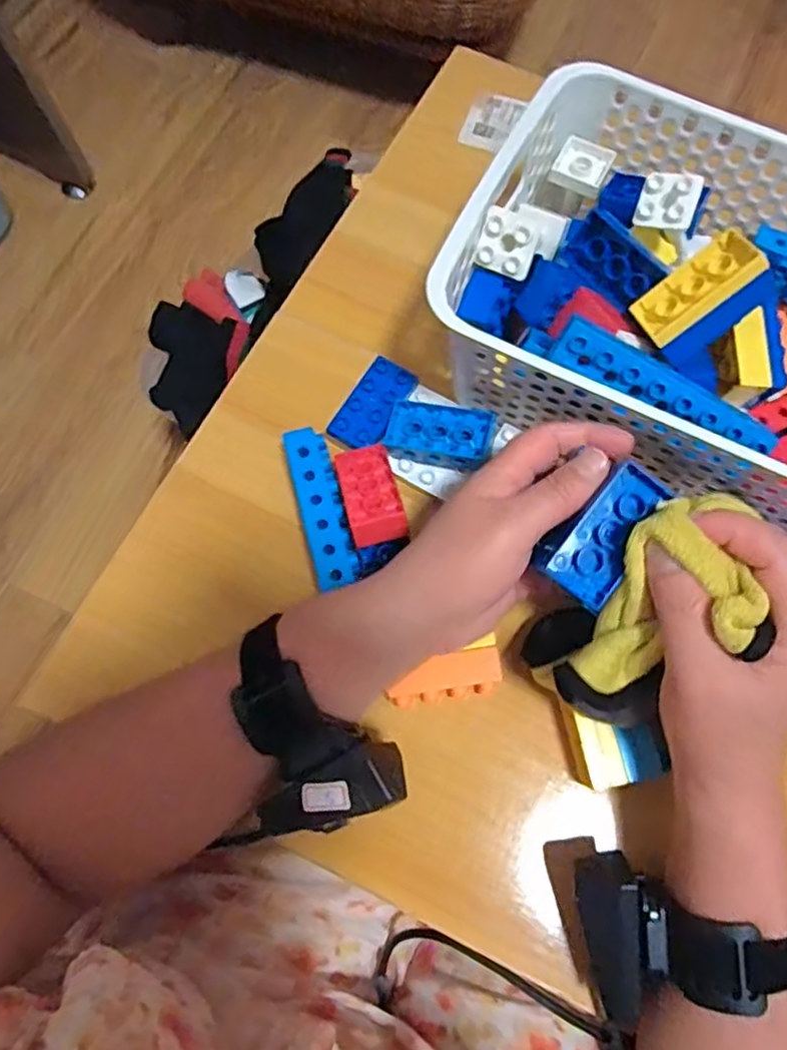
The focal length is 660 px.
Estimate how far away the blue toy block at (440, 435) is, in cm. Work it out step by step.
Edges: (386, 428), (492, 451)
Physical size ≈ 6.7 cm
Size in the image = sqrt((492 - 386)^2 + (451 - 428)^2) = 108 px
Depth = focal length * physical size / size in the image = 660 * 6.7 / 108 = 40.9 cm
